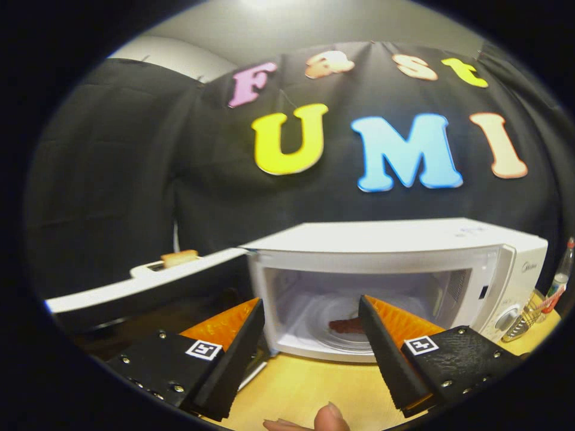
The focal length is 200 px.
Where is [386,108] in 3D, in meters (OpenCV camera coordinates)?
(0.328, -0.440, 0.523)

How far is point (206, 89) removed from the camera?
35.12 inches

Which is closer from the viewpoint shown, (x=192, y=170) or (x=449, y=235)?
(x=449, y=235)

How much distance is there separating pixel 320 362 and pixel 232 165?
79.5 centimetres

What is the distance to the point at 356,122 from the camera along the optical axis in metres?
0.576

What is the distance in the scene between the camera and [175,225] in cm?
88.1

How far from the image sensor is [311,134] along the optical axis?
2.132 feet

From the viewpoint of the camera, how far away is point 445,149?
0.429 m

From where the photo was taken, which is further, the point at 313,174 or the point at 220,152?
the point at 220,152

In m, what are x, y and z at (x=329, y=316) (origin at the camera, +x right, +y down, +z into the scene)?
(0.079, 0.233, 0.337)

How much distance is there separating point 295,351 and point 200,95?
139.5 centimetres

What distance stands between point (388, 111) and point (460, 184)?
1.209 feet

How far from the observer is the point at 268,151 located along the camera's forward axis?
0.719 m

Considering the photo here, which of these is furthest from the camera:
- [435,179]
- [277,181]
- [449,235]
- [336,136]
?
[277,181]

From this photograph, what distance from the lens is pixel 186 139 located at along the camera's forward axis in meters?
0.867

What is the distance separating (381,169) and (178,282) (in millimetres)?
593

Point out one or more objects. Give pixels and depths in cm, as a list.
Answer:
- microwave [401,263]: 16.5 cm

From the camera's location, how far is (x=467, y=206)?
0.392 meters
